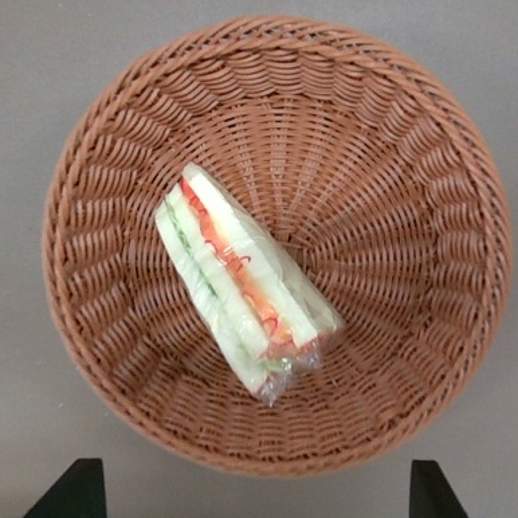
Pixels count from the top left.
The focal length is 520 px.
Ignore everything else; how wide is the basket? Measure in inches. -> ~11 inches
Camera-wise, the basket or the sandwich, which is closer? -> The sandwich
